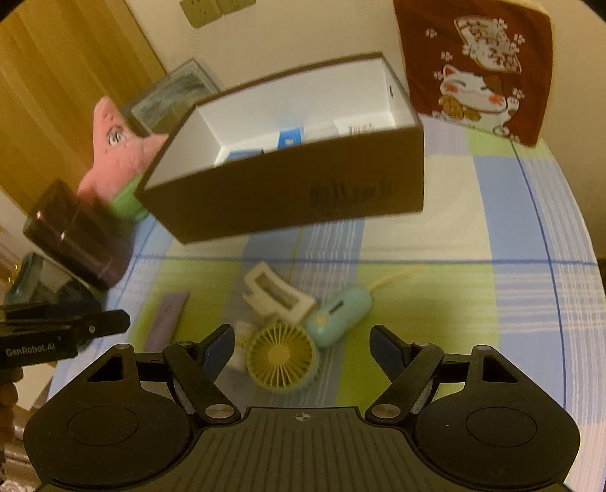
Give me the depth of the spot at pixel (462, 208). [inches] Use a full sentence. Along the camera's viewing axis, the spot at pixel (462, 208) is 11.5 inches out.
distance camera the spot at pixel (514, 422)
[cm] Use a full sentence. Seen from the camera, the spot at pixel (514, 422) lies at a depth of 4.3 centimeters.
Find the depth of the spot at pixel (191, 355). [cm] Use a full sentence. The spot at pixel (191, 355) sits 9.2 centimeters from the camera.
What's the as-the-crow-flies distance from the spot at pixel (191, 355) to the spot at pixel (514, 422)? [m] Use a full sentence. In the real scene, the spot at pixel (191, 355) and the spot at pixel (514, 422) are separated by 0.101 meters, point to point.
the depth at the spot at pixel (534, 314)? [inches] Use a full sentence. Seen from the camera, the spot at pixel (534, 314) lies at a depth of 8.0 inches.
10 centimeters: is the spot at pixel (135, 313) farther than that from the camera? Yes.
